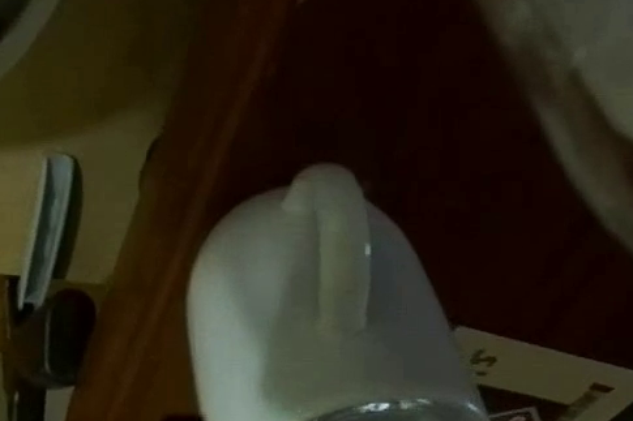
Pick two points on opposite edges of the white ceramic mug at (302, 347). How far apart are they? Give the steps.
Actual size ≈ 7.6 cm
Opposite edges: (196, 380), (439, 305)
Apparent size = √((439 - 196)² + (380 - 305)²) = 254 px
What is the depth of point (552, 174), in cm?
33.7
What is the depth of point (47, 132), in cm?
46.3
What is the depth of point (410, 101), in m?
0.302
